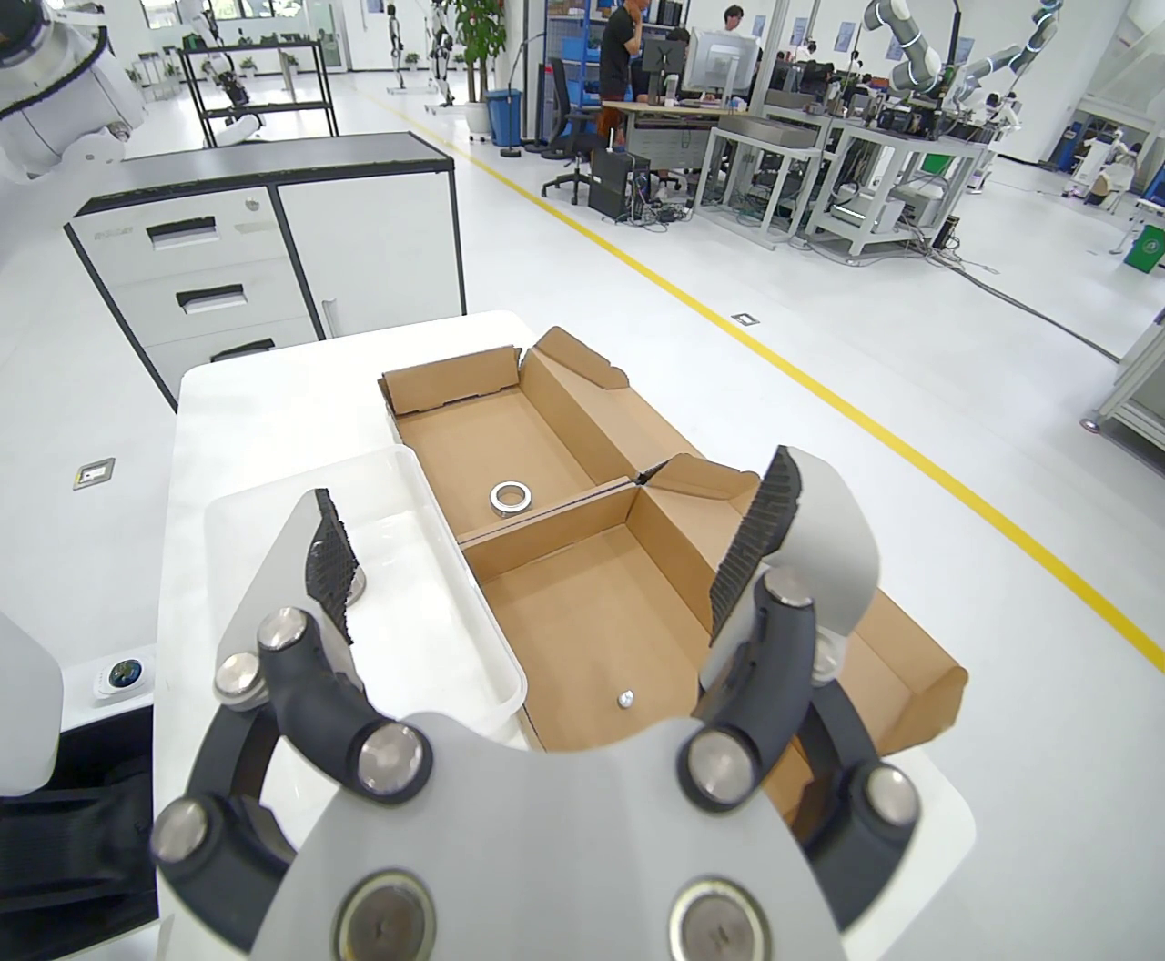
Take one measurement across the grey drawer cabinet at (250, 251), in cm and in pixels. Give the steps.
Physical size ≈ 76.8 cm
Edge pixels: (101, 296), (454, 190)
Size in pixels = √((454 − 101)² + (296 − 190)²) = 369 px
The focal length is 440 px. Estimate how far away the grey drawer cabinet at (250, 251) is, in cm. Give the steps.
Distance from the camera = focal length × physical size ÷ size in pixels = 440 × 76.8 ÷ 369 = 91.6 cm
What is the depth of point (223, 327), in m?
0.99
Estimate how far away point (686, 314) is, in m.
2.39
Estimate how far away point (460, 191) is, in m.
3.81
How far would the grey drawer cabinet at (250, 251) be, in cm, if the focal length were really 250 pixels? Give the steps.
Distance from the camera = focal length × physical size ÷ size in pixels = 250 × 76.8 ÷ 369 = 52.0 cm
